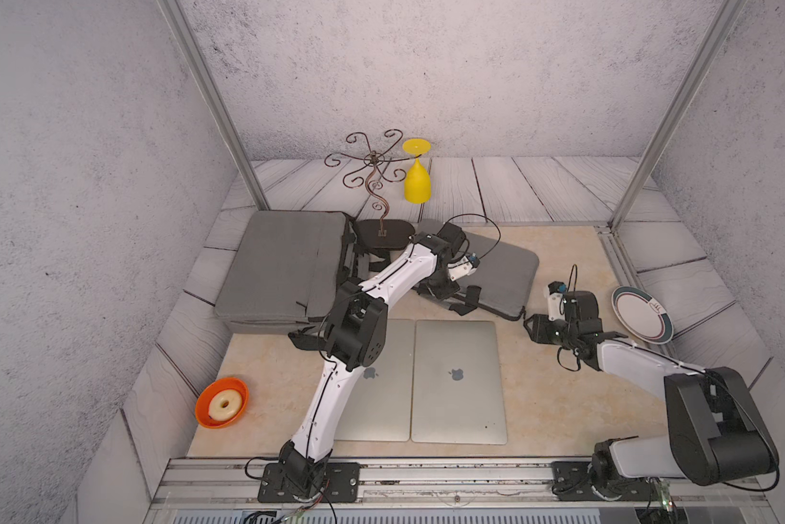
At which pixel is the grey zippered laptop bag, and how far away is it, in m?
(287, 270), 1.014 m
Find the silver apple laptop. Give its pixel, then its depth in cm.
(370, 407), 108.8 cm
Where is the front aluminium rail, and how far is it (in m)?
(508, 482), 0.758 m
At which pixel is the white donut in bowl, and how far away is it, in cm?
(224, 406), 81.7 cm
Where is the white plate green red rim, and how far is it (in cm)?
(642, 315), 102.2 cm
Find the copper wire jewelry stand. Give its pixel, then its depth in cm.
(381, 233), 118.8 cm
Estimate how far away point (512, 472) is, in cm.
76.0
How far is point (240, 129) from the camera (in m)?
1.00
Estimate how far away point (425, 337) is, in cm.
96.1
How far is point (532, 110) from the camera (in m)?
0.97
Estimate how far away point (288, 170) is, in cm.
110.8
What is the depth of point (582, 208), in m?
1.23
